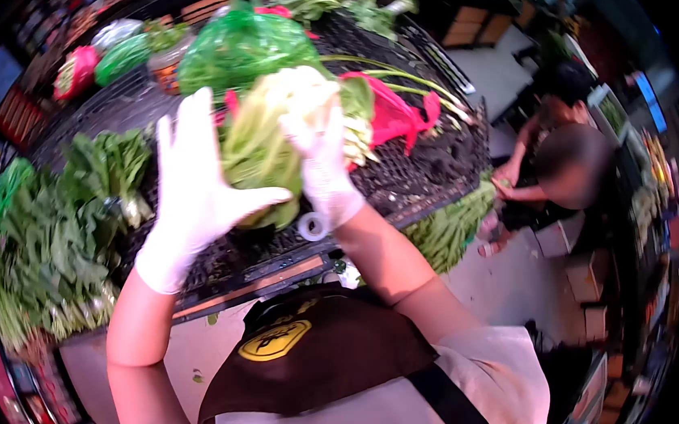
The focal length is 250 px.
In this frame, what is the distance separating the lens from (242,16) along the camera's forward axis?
0.379 metres

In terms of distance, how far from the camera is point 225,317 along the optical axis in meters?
1.159

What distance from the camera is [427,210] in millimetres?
641

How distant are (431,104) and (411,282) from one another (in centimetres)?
57.7

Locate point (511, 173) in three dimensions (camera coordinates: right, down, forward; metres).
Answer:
(0.768, -0.173, 0.910)

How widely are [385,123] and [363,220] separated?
1.436ft

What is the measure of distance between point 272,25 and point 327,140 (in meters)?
0.424

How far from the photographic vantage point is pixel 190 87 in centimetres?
41.7

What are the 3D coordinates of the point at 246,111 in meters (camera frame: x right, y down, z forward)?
(-0.081, -0.089, 0.196)

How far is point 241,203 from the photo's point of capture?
0.213 m

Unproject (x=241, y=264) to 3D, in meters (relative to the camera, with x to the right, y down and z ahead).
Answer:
(-0.223, 0.120, 0.530)

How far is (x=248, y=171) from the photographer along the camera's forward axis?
0.738 feet

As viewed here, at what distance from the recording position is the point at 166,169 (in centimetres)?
20.3

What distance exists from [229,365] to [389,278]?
0.705ft

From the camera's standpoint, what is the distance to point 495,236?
60.85 inches

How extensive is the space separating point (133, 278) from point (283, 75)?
0.241 meters

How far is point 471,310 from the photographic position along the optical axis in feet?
4.432

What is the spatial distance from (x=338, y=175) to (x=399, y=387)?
212 millimetres
